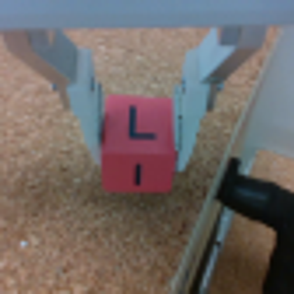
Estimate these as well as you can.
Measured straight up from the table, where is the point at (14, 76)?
0.0 centimeters.
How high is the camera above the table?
18.2 centimeters.
